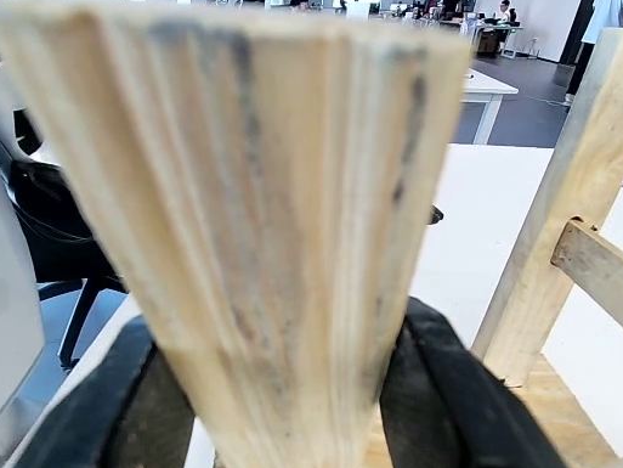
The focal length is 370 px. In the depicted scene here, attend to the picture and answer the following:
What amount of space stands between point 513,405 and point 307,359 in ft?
0.11

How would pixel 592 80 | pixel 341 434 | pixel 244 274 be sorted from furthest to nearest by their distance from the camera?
pixel 592 80 → pixel 341 434 → pixel 244 274

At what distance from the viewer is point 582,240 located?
0.605ft

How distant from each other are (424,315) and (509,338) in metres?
0.19

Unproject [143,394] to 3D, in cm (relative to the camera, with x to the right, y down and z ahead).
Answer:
(-2.7, 2.6, 5.6)

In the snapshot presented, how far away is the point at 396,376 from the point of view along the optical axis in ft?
0.23

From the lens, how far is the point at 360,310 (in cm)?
6.2

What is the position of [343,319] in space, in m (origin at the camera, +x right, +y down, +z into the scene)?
(0.005, 0.015, 0.062)

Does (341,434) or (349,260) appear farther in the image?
(341,434)

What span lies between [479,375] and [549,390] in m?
0.24

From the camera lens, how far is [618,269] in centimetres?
16.7

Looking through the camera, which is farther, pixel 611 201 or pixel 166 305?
pixel 611 201

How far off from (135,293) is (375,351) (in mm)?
44

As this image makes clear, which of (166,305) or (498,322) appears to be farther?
(498,322)

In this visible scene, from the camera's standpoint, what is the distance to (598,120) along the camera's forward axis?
0.549 feet

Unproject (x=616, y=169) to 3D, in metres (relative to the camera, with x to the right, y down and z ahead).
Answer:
(0.142, -0.030, 0.180)

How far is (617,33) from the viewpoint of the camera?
0.15m

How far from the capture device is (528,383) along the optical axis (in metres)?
0.25

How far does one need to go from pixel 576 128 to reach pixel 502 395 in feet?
0.53

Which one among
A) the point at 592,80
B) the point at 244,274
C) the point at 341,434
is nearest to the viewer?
the point at 244,274

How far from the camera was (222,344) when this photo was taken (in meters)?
0.06

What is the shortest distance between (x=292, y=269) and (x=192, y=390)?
34mm

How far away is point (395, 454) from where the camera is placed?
73 mm
